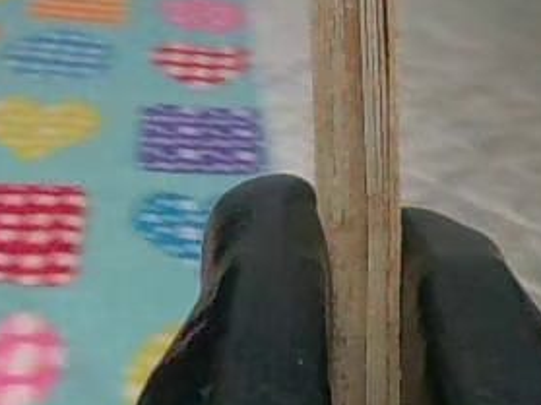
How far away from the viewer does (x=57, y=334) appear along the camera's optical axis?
58.8 centimetres

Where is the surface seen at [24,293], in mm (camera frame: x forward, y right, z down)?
(618, -188, 70)

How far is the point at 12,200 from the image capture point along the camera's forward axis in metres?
0.708

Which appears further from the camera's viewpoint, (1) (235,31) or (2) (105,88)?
(1) (235,31)

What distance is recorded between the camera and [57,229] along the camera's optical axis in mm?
683

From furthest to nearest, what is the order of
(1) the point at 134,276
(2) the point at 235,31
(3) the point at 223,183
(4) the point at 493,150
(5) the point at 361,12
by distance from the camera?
1. (2) the point at 235,31
2. (4) the point at 493,150
3. (3) the point at 223,183
4. (1) the point at 134,276
5. (5) the point at 361,12

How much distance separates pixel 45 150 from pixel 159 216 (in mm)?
150

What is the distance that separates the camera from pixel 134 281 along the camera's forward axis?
0.641 meters

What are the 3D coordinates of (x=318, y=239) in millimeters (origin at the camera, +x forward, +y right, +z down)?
(88, 5, 4)

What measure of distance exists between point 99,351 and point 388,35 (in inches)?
20.50

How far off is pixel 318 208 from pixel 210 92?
83.0 cm

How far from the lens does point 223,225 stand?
0.304 feet

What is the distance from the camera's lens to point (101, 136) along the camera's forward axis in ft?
2.654

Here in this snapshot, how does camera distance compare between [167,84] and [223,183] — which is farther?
[167,84]

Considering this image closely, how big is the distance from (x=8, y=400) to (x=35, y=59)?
49.2cm

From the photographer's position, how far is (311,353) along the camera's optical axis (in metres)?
0.068

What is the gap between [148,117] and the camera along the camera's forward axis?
33.39 inches

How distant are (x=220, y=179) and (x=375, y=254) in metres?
0.692

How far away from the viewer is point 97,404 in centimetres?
54.1

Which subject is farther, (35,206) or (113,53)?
(113,53)

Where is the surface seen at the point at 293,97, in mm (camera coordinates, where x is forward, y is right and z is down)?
(931, 29, -123)

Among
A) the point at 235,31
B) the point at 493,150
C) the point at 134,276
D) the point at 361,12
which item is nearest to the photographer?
the point at 361,12

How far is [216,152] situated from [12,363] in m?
0.324
